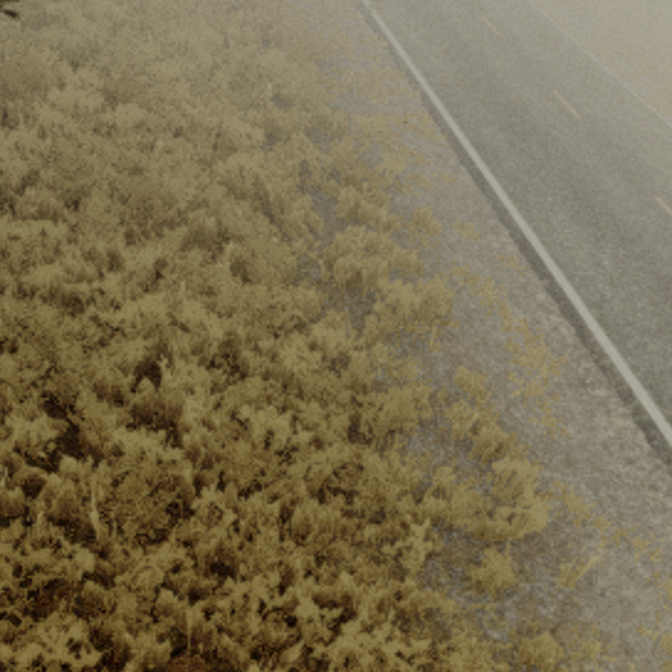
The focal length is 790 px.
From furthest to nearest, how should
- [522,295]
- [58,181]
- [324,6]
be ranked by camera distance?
[324,6] → [522,295] → [58,181]

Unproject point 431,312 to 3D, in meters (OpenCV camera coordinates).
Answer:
(1.15, -0.24, 9.28)

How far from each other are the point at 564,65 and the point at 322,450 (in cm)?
1699

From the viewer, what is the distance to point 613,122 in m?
18.0

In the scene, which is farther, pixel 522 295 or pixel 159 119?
pixel 159 119

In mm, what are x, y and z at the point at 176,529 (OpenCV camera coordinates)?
(-1243, 1563, 6279)

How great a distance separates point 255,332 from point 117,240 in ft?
6.27

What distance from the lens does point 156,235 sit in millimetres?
9683

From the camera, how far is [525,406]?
854 cm

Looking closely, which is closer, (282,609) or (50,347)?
(282,609)

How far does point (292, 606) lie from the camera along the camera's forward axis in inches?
230

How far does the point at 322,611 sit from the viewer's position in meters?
5.57

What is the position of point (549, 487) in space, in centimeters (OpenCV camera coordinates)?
(215, 153, 760)

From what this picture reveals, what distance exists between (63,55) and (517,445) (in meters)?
8.96

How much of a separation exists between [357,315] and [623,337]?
12.0ft

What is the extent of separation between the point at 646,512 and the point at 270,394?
156 inches

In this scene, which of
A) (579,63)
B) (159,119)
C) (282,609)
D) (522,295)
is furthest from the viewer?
(579,63)

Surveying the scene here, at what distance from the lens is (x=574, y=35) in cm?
2573

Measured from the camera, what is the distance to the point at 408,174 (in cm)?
1270

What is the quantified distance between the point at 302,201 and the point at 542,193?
4.81m

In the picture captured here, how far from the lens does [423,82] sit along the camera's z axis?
16.5 metres

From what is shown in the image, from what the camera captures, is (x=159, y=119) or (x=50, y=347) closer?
(x=50, y=347)

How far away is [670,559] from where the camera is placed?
7.20 m
